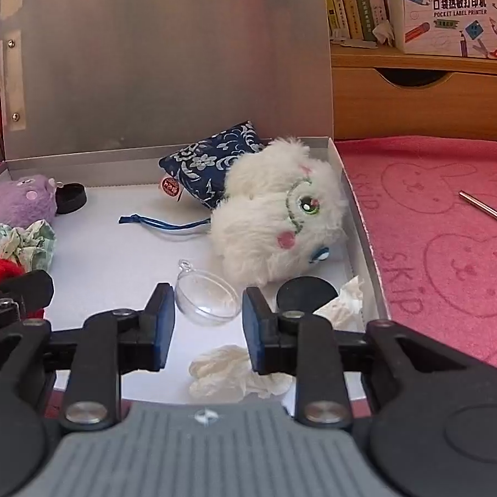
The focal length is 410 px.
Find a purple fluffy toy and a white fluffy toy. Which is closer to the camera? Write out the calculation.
Purple fluffy toy: pixel (21, 202), depth ≈ 27.6 cm
White fluffy toy: pixel (277, 222), depth ≈ 21.6 cm
Comparison: 21.6 < 27.6
Answer: white fluffy toy
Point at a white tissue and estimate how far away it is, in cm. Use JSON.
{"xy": [222, 373], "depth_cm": 15.3}
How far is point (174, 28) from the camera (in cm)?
32.5
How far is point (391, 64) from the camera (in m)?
0.326
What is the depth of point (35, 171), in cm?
35.0
